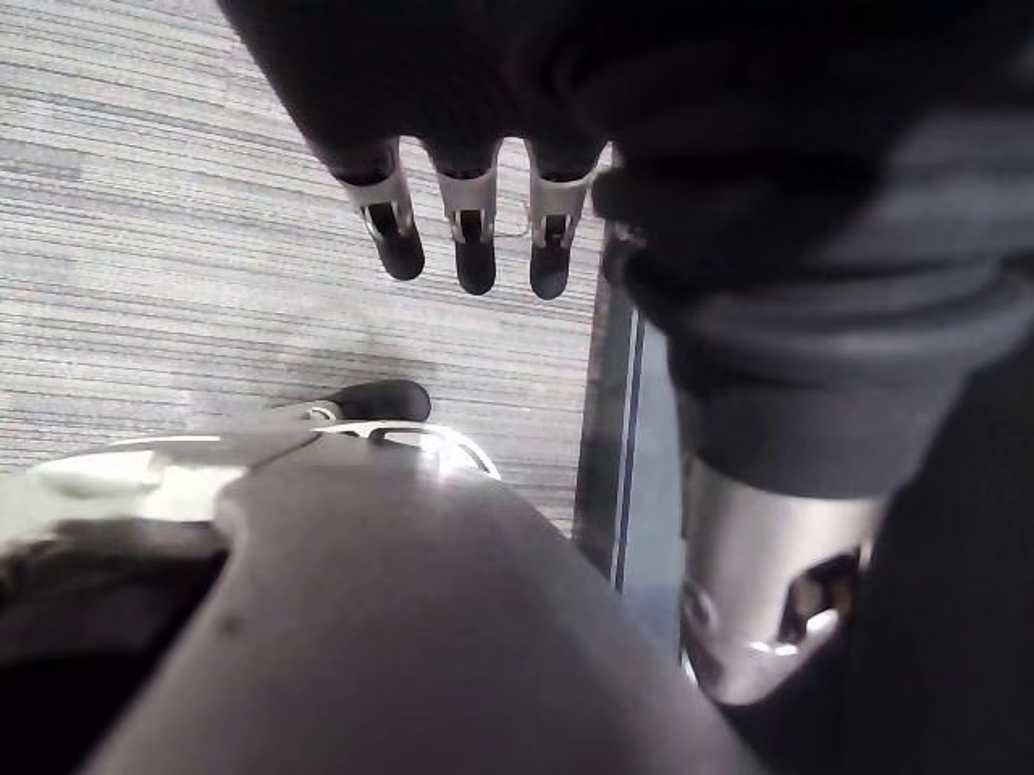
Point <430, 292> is 0.0cm above the floor.
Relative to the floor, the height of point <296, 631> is 52.4cm.
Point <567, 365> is 0.0cm above the floor.
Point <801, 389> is 56.8cm above the floor.
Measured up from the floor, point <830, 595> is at 55.2cm.
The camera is 62.2cm above the floor.
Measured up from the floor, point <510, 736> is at 55.0cm.
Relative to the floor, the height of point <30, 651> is 48.1cm.
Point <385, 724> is 54.6cm above the floor.
